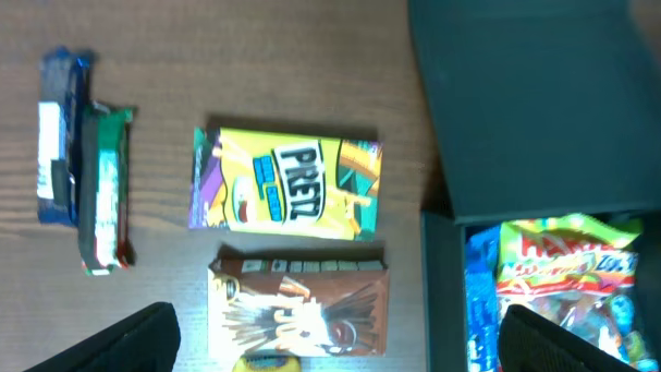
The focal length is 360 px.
Determine whether the blue snack pack at (65, 66) is within 30 in of the end-effector fingertips.
[a] Yes
[b] No
=> [a] Yes
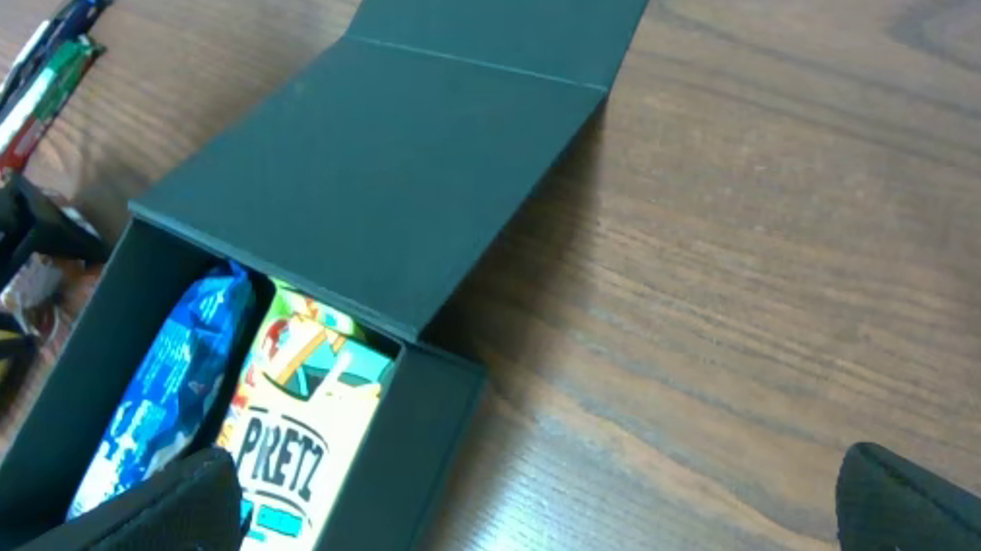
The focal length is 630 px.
Determine whether the lid is within 24 in of the end-effector fingertips.
[a] Yes
[b] No
=> [a] Yes
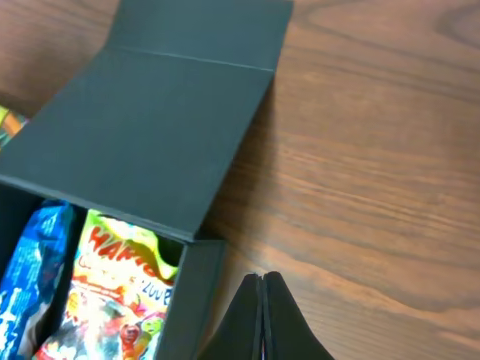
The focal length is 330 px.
Determine whether the blue pack is within 26 in of the end-effector fingertips.
[a] Yes
[b] No
=> [a] Yes
